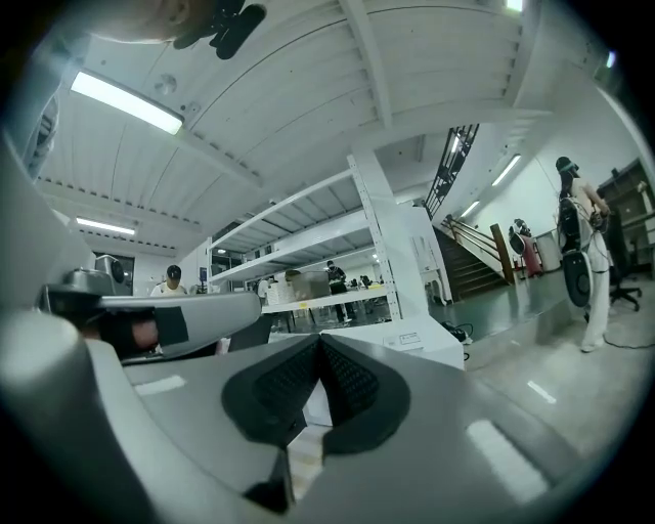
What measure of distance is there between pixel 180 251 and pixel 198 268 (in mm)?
805

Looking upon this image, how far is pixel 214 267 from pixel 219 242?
33.3cm

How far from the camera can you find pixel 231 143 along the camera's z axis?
56.48 inches

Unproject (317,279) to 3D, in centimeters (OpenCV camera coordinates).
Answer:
(-6.1, 19.1, 139.3)

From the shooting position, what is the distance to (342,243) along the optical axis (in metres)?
1.267

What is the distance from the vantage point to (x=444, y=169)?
139.08 inches

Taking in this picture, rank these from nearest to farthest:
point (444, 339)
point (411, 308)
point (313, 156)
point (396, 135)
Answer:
point (444, 339), point (411, 308), point (396, 135), point (313, 156)

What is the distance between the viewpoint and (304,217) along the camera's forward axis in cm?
157.1

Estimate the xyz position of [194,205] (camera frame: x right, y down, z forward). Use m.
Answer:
(-2.334, -0.971, 2.226)

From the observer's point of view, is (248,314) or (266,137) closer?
(248,314)

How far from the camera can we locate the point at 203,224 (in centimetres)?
286.0

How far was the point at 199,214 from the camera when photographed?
250.6 centimetres

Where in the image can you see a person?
(577, 241)

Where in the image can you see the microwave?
[426,344]

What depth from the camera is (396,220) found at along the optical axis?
4.032 ft

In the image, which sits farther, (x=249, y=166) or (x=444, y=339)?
(x=249, y=166)

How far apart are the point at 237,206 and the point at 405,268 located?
8.849 feet

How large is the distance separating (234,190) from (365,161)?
2087 mm

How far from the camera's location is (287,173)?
202.0 cm
